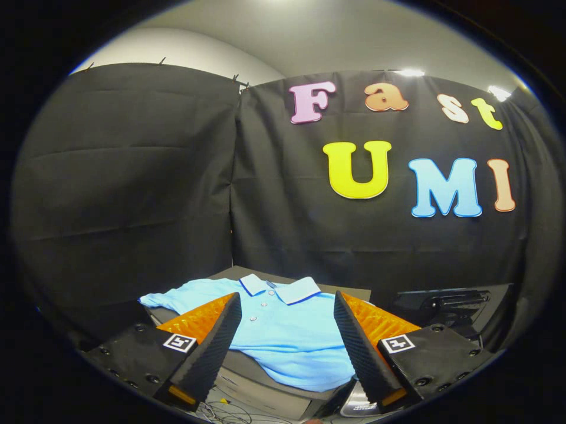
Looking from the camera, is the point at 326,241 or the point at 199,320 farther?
the point at 326,241

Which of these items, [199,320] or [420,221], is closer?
[199,320]

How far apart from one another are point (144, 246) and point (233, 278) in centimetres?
46.7

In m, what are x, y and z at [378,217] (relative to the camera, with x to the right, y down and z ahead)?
(0.429, 0.025, 0.792)

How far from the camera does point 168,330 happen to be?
7.2 cm

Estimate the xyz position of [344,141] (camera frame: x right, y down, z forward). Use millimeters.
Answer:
(292, -398, 850)

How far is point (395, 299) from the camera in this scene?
31.4cm

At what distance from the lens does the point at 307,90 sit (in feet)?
2.893

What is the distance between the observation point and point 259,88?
0.953 metres

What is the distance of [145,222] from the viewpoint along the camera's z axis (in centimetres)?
62.4

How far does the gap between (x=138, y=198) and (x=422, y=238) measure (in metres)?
1.197

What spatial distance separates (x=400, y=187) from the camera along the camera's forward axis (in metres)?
0.741

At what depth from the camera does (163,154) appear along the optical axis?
0.665 m

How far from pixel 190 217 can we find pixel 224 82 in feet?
3.077

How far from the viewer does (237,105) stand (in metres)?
0.949

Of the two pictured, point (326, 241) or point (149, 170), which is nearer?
point (149, 170)

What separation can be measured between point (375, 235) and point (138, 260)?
1.028 meters
